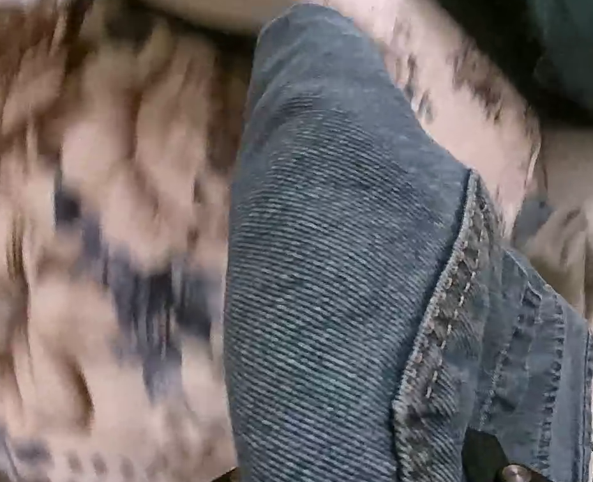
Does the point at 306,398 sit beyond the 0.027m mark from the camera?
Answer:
Yes.
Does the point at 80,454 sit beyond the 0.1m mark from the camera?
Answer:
Yes.
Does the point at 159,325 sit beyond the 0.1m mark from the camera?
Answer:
Yes.
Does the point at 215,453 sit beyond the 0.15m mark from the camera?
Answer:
Yes.
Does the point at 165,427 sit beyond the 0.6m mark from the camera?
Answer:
No.
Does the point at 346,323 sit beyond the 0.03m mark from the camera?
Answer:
Yes.
